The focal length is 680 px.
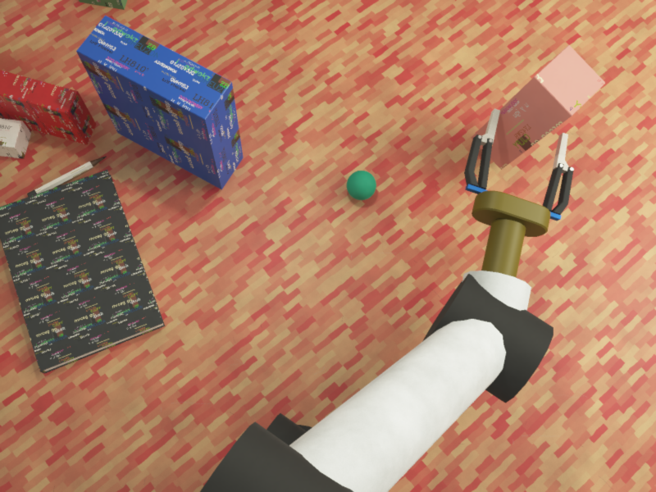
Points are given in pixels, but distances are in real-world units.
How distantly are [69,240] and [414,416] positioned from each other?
1.836 feet

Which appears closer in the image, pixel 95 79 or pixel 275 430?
pixel 275 430

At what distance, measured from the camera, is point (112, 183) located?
3.193 ft

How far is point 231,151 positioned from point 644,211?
61.2 cm

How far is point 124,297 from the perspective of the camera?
2.968 ft

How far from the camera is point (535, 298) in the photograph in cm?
95.4

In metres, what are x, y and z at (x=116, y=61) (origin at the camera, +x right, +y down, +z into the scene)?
(-0.250, -0.218, 0.801)

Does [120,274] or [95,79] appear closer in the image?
[95,79]

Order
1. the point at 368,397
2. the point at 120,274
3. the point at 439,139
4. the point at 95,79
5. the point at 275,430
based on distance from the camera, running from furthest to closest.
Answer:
the point at 439,139 > the point at 120,274 > the point at 95,79 > the point at 275,430 > the point at 368,397

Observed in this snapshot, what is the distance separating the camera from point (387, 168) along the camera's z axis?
1005mm

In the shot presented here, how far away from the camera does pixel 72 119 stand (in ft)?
3.02

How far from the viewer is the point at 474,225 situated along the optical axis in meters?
0.98

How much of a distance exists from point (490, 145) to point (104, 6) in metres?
0.65

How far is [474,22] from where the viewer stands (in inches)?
43.14

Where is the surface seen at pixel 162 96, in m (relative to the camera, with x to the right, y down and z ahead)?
(-0.193, -0.175, 0.790)

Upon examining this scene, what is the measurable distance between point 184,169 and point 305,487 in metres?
0.60

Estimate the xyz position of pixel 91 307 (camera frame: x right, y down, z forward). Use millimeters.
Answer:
(-314, 81, 898)

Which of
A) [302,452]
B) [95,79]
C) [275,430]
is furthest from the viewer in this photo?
[95,79]

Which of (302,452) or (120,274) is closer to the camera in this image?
(302,452)

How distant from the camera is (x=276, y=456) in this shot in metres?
0.50

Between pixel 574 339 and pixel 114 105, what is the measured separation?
70.3cm

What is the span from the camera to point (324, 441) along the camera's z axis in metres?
0.55

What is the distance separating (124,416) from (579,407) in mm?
602
